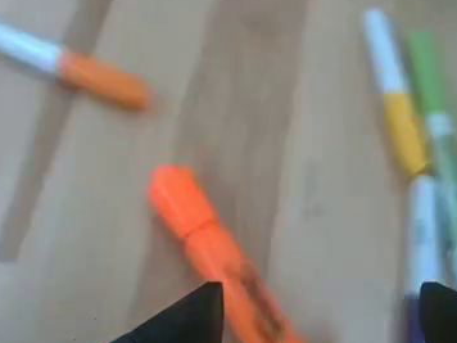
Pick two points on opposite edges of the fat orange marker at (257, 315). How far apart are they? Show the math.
Physical size ≈ 1.7 cm
Endpoints: (232, 333), (275, 304)
Apparent size = √((275 − 232)² + (333 − 304)²) = 52 px
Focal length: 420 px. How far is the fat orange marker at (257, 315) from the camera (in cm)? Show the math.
Depth = focal length × physical size ÷ apparent size = 420 × 1.7 ÷ 52 = 13.7 cm
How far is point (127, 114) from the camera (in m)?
0.175
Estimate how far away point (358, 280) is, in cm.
16.1
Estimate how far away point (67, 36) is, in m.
0.185
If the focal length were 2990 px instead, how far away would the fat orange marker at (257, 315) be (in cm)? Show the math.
Depth = focal length × physical size ÷ apparent size = 2990 × 1.7 ÷ 52 = 97.8 cm
